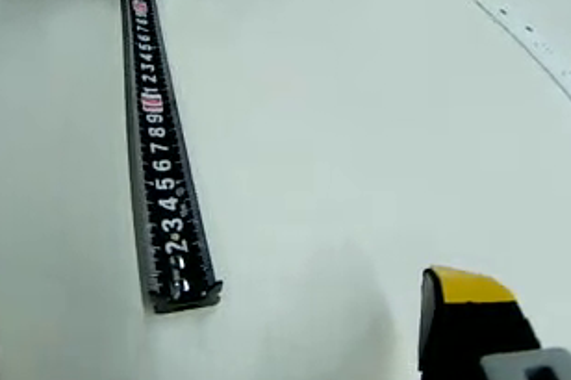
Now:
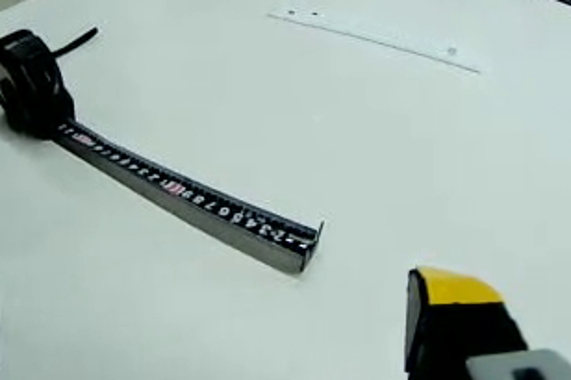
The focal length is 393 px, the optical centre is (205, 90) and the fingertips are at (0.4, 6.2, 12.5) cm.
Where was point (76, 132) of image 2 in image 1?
out of view
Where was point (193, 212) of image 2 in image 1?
[137, 141]
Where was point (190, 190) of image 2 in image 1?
[163, 115]
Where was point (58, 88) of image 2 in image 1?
out of view
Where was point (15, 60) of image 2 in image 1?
out of view
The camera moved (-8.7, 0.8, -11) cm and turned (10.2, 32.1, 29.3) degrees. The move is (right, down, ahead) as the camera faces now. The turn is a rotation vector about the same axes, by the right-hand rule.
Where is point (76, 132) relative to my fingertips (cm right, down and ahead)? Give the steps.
Match in image 1: out of view, so can't triangulate
Estimated depth ≈ 31.9 cm
Right of the camera ≈ -10.8 cm
Down from the camera ≈ 3.5 cm
From the fingertips = (right, down, depth) - fingertips = (-10.8, 3.5, 31.9) - (0.4, 6.2, 12.5) = (-11.2, -2.7, 19.4) cm
Between the fingers? no
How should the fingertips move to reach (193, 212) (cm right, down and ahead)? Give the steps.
Match in image 1: (137, 141)
Lens distortion: small
Corrected for the turn = (137, 141) rotated by (-10.2, -32.1, -29.3) degrees = (-73, 346)
Parallax in x = -73 - 193 = -266 px
Pixels from centre = -73 - 205 = -278 px
Depth = (focal length · move right - pixels from centre · move ahead) / parallax = (393 · (-8.7) - (-278) · (-11)) / (-266) = (-3419.1 - 3058) / (-266) = -6477.1 / (-266) = 24.4 cm
Right of the camera ≈ -0.7 cm
Down from the camera ≈ 7.8 cm
From the fingertips = (right, down, depth) - fingertips = (-0.7, 7.8, 24.4) - (0.4, 6.2, 12.5) = (-1.1, 1.6, 11.9) cm
Between the fingers? no
